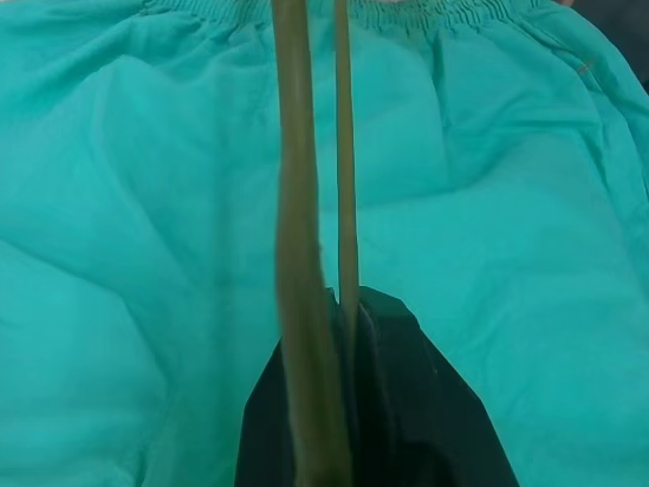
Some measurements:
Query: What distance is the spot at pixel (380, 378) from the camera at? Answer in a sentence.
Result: Its depth is about 0.066 m.
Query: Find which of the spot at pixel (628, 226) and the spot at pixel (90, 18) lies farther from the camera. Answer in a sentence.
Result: I'd go with the spot at pixel (90, 18).
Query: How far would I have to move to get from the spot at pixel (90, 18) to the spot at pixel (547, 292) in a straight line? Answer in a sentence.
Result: That's roughly 0.248 m.
